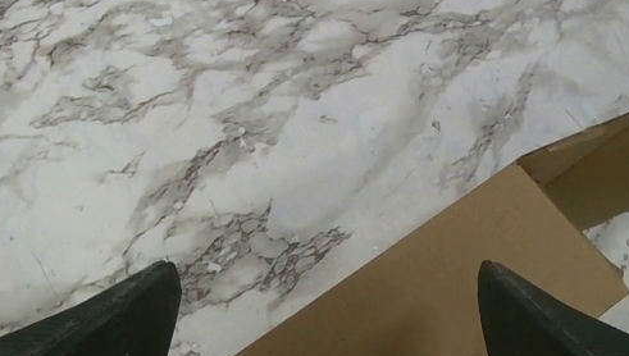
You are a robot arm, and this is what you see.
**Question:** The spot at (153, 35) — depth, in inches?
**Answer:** around 16 in

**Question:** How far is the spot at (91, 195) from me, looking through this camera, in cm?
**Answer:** around 37 cm

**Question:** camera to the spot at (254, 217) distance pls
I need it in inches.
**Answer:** around 15 in

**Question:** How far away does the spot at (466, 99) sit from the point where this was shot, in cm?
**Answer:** around 41 cm

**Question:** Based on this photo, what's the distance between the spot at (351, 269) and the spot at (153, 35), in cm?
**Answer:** around 22 cm

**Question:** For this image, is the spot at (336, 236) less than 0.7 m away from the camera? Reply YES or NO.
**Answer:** YES

